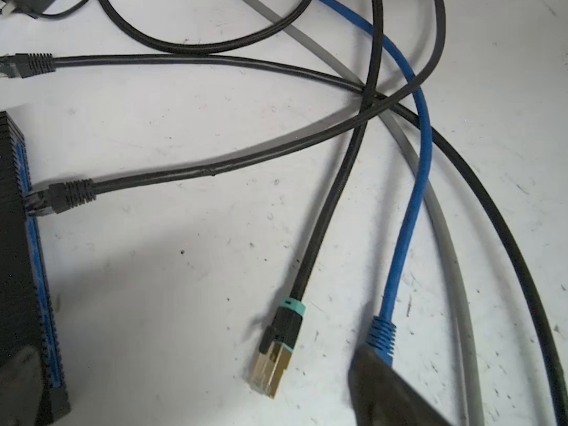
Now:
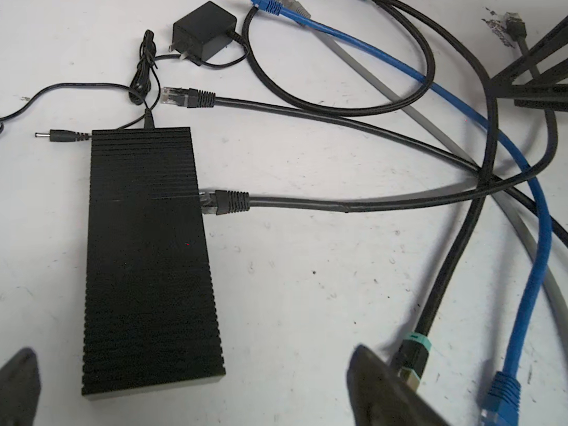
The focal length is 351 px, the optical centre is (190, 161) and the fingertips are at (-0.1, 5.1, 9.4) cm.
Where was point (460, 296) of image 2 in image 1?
[342, 240]
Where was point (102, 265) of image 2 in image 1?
out of view
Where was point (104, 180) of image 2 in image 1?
out of view
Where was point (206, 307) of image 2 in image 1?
[33, 338]
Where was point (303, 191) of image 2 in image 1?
[169, 157]
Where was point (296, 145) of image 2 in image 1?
[161, 100]
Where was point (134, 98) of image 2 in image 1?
out of view
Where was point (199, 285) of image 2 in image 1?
[23, 313]
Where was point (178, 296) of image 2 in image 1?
out of view
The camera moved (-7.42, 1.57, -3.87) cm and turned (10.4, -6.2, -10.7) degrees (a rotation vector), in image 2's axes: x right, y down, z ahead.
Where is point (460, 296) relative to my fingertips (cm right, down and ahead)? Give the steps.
In image 1: (342, 240)
Lens distortion: small
Without the rotation = (342, 240) rotated by (-10.4, 6.2, 10.7) degrees = (376, 352)
Shift in x = 376 - 460 = -84 px
Pixels from centre = 376 - 190 = 186 px
Depth = (focal length * move right - pixels from centre * move ahead) / shift = (351 * (-7.42) - 186 * (-3.87)) / (-84) = (-2604.42 - (-719.82)) / (-84) = -1884.6 / (-84) = 22.4 cm
Right of the camera: about 17.3 cm
Down from the camera: about 8.1 cm
From the fingertips = (right, down, depth) - fingertips = (17.3, 8.1, 22.4) - (-0.1, 5.1, 9.4) = (17.4, 3.0, 13.0) cm
Between the fingers? no
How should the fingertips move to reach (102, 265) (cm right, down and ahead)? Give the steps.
In image 1: out of view, so can't triangulate
Estimated depth: about 18.4 cm
Right of the camera: about -4.6 cm
Down from the camera: about 5.1 cm
From the fingertips = (right, down, depth) - fingertips = (-4.6, 5.1, 18.4) - (-0.1, 5.1, 9.4) = (-4.5, 0.0, 9.0) cm
Between the fingers? no
